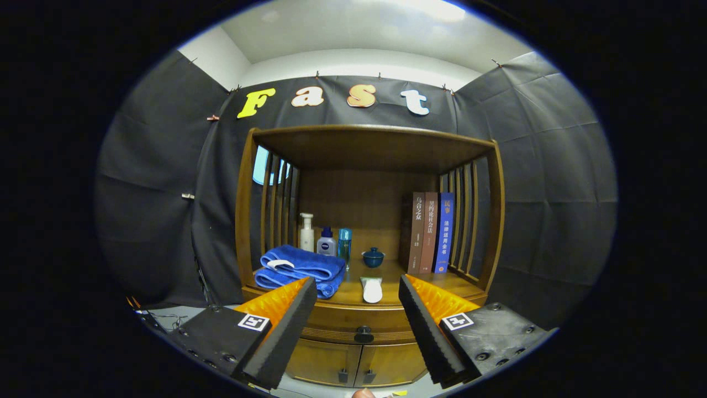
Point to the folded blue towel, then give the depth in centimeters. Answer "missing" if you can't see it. column 298, row 269, 34.7 centimeters
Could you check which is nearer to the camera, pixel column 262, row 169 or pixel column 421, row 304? pixel column 421, row 304
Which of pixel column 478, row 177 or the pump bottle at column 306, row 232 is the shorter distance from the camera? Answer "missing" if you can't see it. pump bottle at column 306, row 232
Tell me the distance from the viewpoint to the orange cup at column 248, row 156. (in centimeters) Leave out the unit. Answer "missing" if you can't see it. missing
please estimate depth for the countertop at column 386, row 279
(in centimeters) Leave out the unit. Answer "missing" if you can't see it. 43.5
